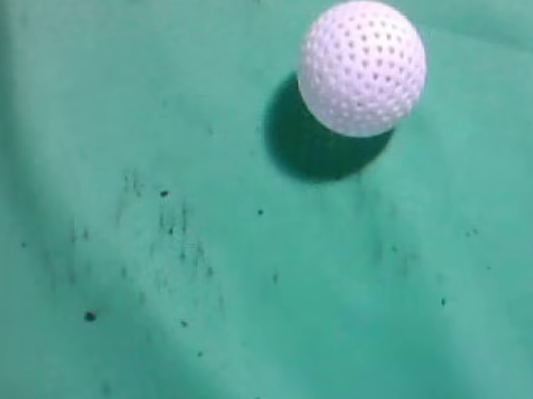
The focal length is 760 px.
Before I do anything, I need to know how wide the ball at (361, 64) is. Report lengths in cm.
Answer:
I'd estimate 3.9 centimeters.
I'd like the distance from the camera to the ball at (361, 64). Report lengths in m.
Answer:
0.226 meters.
